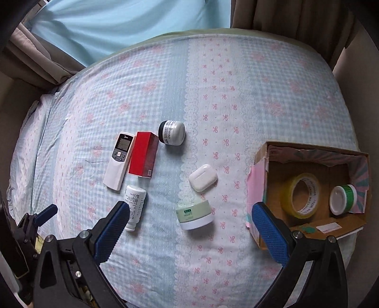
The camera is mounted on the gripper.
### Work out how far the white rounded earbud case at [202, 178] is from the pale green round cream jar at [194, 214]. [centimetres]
8.4

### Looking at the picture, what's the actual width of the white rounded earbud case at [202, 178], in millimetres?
60

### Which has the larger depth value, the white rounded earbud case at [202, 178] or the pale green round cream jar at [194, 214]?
white rounded earbud case

